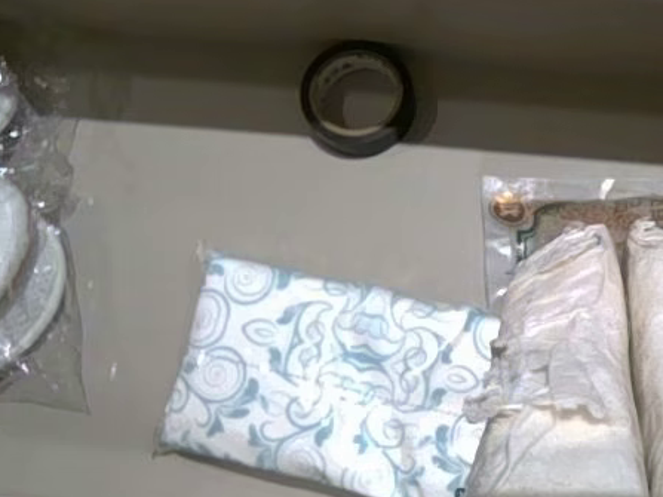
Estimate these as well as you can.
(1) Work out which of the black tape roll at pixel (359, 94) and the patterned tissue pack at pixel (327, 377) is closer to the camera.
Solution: the patterned tissue pack
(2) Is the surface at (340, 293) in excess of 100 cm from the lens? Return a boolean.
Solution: false
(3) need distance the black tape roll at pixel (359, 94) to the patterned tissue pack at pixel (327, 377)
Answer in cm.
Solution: approximately 16.9 cm
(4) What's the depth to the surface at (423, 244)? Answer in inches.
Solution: approximately 20.9 in
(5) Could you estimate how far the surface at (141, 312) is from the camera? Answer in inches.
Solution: approximately 21.8 in
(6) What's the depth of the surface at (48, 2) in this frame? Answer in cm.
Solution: approximately 57.9 cm
